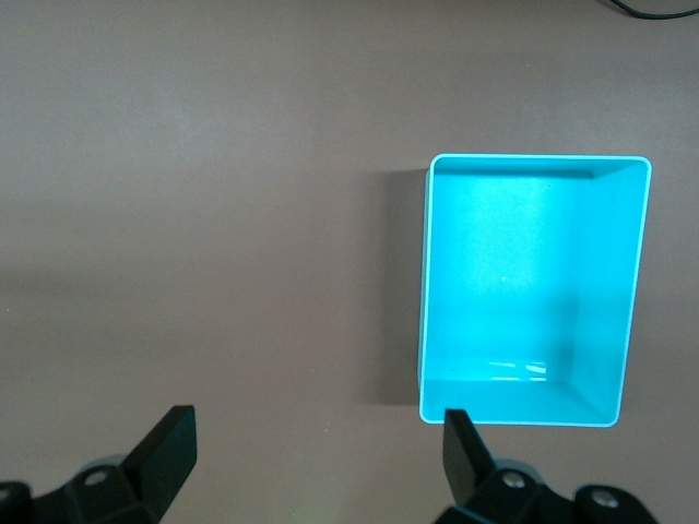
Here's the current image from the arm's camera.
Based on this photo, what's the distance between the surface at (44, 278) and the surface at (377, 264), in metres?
0.482 m

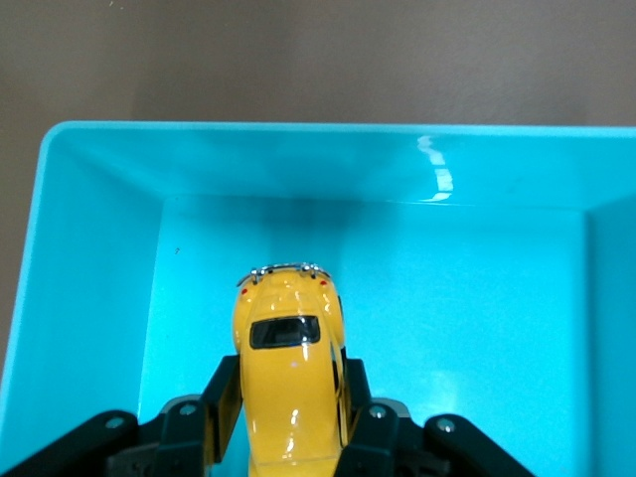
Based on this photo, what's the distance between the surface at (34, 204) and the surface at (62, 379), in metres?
0.094 m

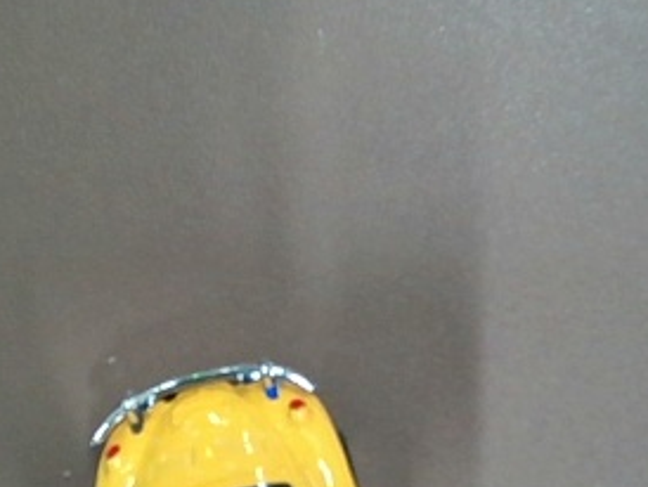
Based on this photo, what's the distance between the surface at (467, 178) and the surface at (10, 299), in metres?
0.088 m

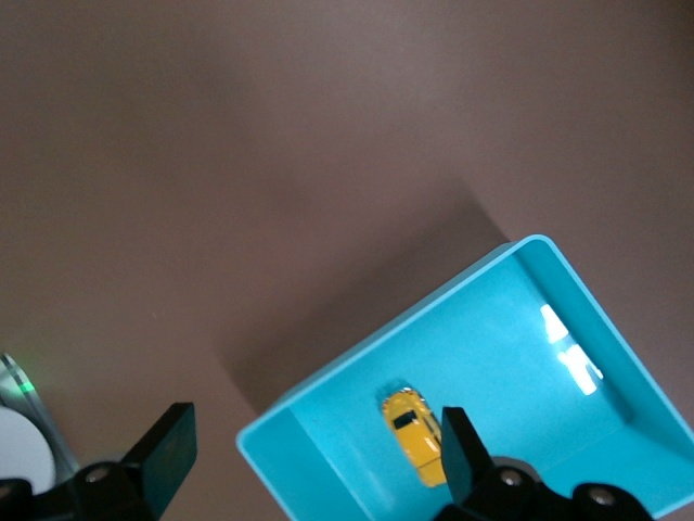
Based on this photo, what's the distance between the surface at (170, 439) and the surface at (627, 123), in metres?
0.456 m

